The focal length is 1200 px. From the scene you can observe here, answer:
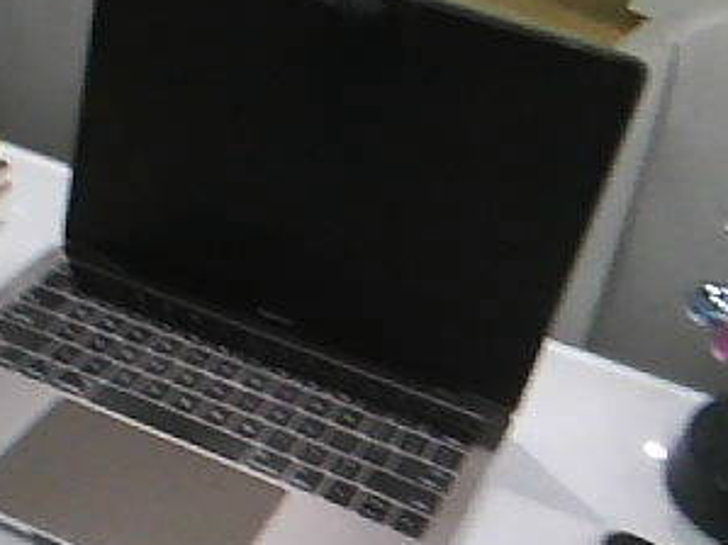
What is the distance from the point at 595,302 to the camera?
90.3 cm

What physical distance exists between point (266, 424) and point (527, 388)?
14.6 cm

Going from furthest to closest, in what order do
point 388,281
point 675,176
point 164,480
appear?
point 675,176 > point 388,281 > point 164,480

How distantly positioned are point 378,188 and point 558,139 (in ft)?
0.329

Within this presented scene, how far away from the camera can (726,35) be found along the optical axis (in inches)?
33.62

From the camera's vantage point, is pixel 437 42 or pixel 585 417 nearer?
pixel 437 42

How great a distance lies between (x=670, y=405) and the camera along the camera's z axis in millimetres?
721

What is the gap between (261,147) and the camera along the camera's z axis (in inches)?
26.15

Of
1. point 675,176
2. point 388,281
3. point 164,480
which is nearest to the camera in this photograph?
point 164,480

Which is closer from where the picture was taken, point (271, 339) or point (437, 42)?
point (437, 42)

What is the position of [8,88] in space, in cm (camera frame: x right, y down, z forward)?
(-33.0, -17.0, 111.6)

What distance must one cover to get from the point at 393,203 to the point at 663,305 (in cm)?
32.6

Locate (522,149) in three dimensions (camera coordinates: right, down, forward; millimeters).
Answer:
(79, -61, 612)

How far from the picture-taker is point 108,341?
0.664m

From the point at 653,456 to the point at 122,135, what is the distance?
0.352 m

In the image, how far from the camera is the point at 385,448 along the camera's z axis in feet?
2.073

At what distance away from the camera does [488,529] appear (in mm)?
610

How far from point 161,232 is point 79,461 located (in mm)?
171

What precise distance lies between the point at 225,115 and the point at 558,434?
0.258 meters

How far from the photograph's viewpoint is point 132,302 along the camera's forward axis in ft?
2.286

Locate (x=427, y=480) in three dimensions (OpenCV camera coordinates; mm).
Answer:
(33, 108, 617)

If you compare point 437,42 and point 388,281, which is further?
point 388,281

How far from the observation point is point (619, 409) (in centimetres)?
70.8
